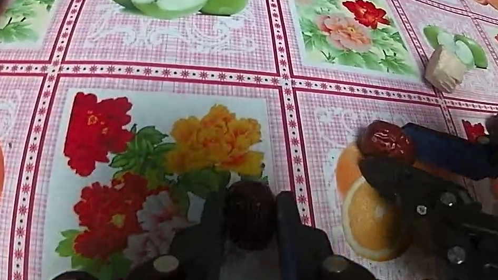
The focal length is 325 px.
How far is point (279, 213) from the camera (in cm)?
10.8
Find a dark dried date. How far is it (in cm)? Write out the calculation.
Pixel: (250, 216)
Endpoints: (251, 180), (251, 250)
Span in pixels = 250 − 180 = 70 px
Actual span ≈ 2.7 cm
Depth = focal length × actual span ÷ span in pixels = 325 × 2.7 ÷ 70 = 12.5 cm
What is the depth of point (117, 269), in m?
0.11
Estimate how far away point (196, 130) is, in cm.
14.5
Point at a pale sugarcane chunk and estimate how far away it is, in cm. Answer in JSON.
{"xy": [445, 67], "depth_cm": 18.5}
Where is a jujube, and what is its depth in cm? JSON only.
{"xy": [385, 141], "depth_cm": 15.1}
